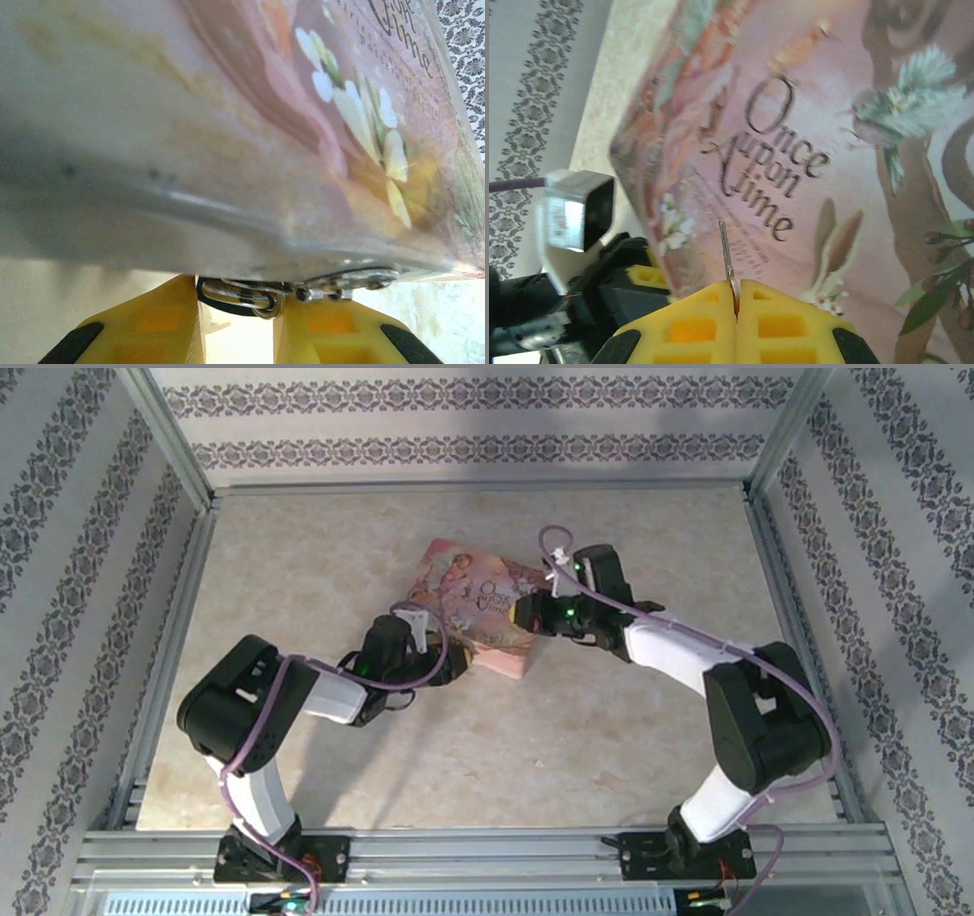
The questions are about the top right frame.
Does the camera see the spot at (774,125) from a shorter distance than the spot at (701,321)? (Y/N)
N

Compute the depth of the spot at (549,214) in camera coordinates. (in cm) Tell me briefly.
The spot at (549,214) is at a depth of 17.2 centimeters.

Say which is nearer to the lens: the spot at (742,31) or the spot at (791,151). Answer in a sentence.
When the spot at (742,31) and the spot at (791,151) are compared by distance to the camera, the closer is the spot at (791,151).

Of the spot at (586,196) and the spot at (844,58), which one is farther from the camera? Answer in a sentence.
When the spot at (844,58) and the spot at (586,196) are compared by camera distance, the farther is the spot at (586,196).

